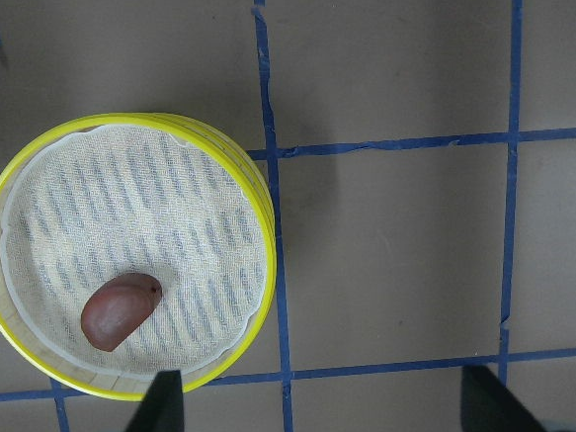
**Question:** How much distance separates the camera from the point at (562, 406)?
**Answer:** That's 510 mm.

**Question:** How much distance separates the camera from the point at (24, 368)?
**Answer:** That's 479 mm.

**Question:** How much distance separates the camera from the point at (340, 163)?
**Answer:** That's 440 mm.

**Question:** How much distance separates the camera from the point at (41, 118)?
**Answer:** That's 422 mm.

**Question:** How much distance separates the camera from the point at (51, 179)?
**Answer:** That's 349 mm.

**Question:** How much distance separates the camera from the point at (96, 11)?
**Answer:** That's 403 mm.

